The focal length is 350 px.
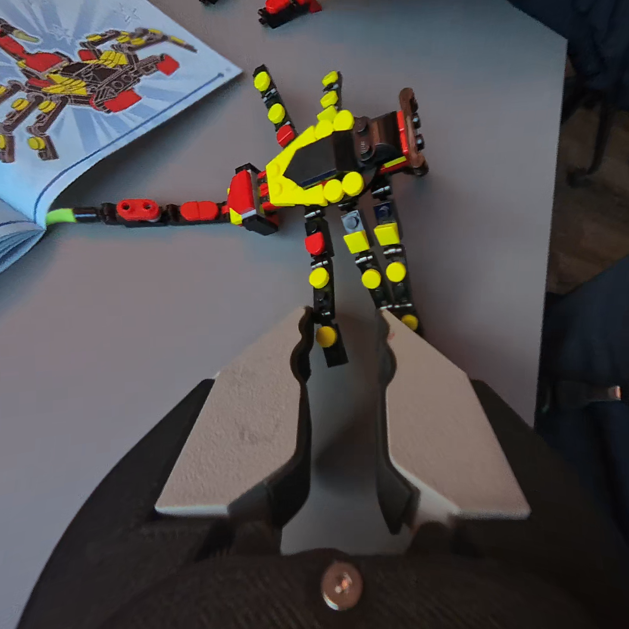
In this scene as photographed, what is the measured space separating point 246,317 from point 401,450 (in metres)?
0.104

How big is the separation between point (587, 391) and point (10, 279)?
29.7 centimetres

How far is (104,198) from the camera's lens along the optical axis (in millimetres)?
172

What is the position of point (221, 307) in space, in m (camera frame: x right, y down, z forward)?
(-0.040, -0.002, 0.160)

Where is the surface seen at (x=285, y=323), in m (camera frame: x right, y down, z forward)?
(-0.009, 0.004, 0.120)

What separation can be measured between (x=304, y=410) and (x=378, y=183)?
0.325 feet

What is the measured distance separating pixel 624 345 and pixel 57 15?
35.6 centimetres

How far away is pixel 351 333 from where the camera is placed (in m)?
0.163

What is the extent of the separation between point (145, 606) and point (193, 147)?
0.191 m

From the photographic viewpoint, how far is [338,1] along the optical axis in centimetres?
24.8

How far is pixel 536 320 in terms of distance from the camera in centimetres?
18.0

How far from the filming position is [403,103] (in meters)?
0.145

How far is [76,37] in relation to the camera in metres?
0.194

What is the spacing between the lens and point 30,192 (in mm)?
158

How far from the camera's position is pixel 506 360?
0.168 meters

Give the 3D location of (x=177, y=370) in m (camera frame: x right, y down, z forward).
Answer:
(-0.055, 0.024, 0.147)

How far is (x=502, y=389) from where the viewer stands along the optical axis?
16.2cm
